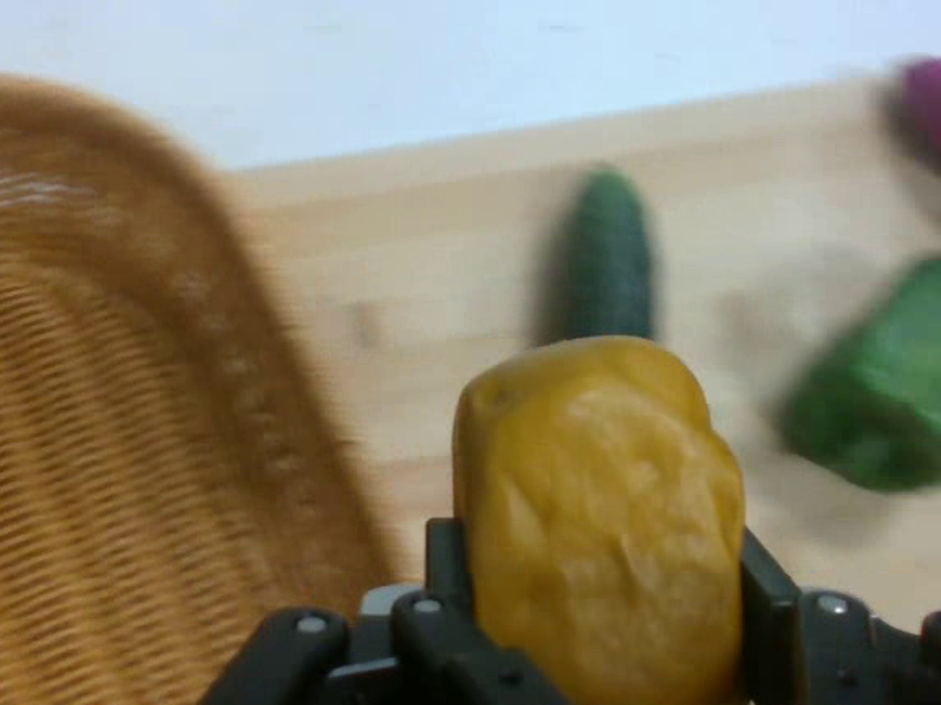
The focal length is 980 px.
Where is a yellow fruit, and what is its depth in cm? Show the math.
Position in the image: (599, 523)
Edges: (466, 529), (743, 529)
Size in pixels = 743 - 466 = 277 px
Real size ≈ 4.2 cm
Distance from the camera = focal length · real size / size in pixels = 980 · 4.2 / 277 = 14.9 cm
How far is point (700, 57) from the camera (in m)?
0.446
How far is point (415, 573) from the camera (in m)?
0.310
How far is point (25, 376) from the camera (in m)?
0.392
